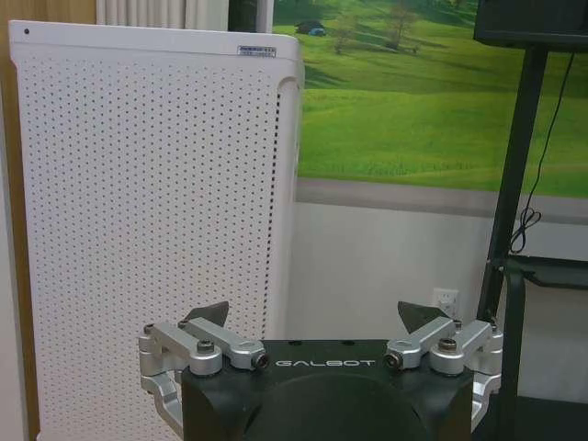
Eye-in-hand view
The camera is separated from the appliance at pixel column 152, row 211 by 73 centimetres.
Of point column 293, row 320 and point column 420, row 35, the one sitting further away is point column 293, row 320.
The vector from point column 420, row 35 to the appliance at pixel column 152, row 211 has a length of 95 centimetres.
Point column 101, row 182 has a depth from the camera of 73 centimetres.
